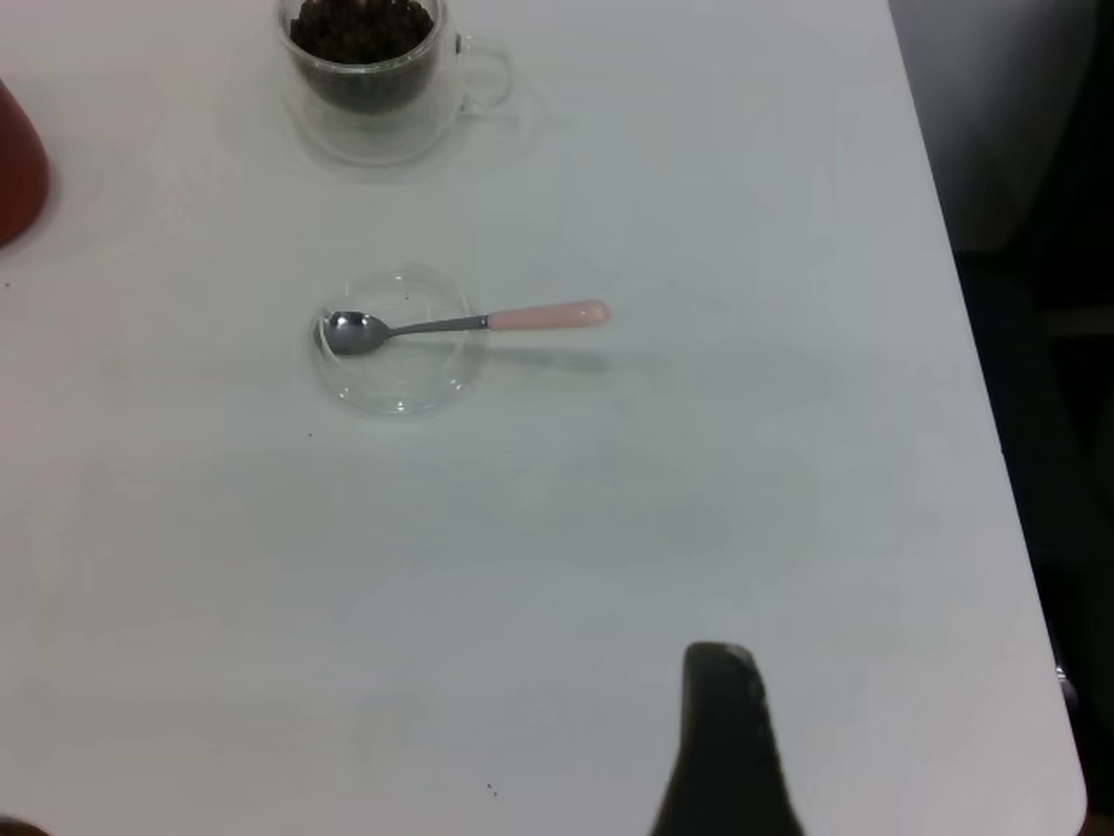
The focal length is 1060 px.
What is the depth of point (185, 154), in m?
0.582
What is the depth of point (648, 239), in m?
0.569
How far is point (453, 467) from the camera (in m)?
0.501
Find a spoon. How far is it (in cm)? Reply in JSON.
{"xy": [350, 331], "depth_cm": 52.3}
